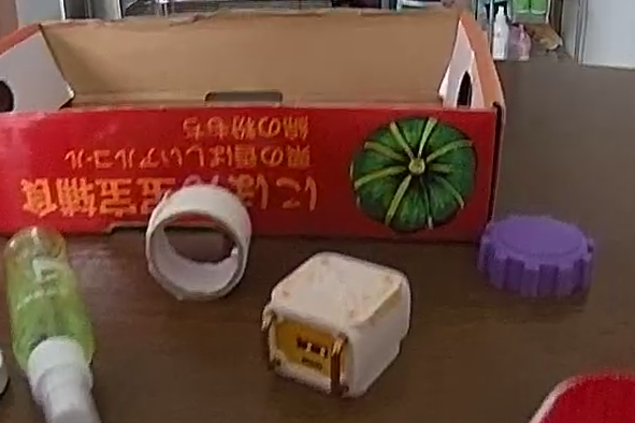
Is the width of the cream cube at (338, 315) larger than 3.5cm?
yes
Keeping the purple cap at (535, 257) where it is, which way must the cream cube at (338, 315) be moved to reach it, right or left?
right
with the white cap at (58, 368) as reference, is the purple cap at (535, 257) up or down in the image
up
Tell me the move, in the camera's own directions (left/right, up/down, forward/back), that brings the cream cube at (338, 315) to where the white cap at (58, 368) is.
9.8cm left, 1.9cm down, 0.8cm back
